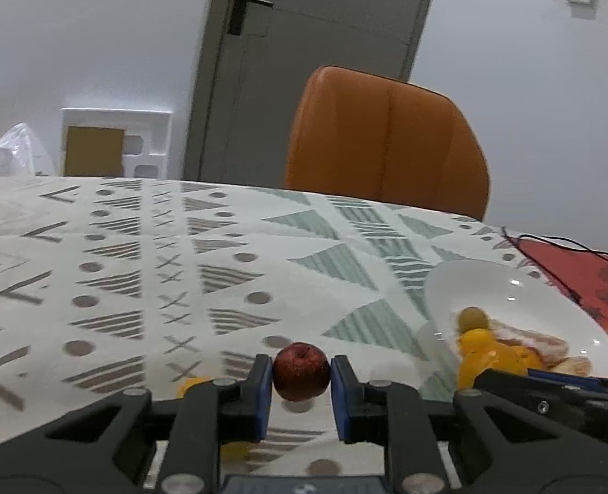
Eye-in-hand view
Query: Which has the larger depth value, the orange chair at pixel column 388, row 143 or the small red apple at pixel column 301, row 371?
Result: the orange chair
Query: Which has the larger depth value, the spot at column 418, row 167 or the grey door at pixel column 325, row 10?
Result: the grey door at pixel column 325, row 10
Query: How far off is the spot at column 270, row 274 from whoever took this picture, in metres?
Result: 0.325 metres
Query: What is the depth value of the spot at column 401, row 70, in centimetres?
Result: 164.8 centimetres
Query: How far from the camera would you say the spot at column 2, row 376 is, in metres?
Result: 0.174 metres
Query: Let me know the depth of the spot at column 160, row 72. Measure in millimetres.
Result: 1419 millimetres
